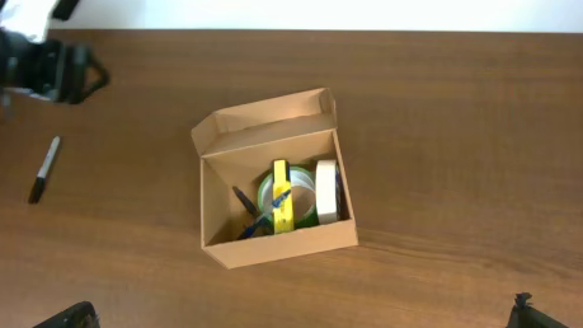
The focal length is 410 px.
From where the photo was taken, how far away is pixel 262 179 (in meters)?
0.648

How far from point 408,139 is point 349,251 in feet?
0.664

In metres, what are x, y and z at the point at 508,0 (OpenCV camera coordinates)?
(0.353, -0.265, 0.659)

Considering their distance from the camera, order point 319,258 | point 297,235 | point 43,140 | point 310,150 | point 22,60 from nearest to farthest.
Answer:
1. point 22,60
2. point 297,235
3. point 319,258
4. point 310,150
5. point 43,140

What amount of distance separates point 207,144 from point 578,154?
546mm

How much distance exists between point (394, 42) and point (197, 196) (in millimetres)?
441

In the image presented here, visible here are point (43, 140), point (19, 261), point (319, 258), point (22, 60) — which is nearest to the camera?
point (22, 60)

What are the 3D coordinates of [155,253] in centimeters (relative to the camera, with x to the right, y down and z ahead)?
(-20.8, 13.8, 63.5)

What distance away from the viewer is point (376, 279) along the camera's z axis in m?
0.550

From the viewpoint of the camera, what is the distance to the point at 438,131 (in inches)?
25.19

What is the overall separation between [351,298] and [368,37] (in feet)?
1.547

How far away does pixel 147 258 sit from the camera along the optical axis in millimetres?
632

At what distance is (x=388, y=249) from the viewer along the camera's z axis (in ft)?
1.853

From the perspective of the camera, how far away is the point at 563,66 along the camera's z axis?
2.143 ft

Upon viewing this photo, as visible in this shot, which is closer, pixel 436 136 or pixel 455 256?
pixel 455 256

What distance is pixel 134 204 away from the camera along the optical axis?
2.249 ft

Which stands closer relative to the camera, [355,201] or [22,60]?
[22,60]

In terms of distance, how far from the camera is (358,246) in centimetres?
57.7

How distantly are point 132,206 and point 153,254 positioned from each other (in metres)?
0.099

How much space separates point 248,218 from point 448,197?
29.7cm

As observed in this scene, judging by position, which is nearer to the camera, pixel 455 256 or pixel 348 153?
pixel 455 256

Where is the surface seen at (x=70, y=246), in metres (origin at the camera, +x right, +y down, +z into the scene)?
(-0.357, 0.133, 0.672)

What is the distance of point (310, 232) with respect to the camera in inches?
20.28
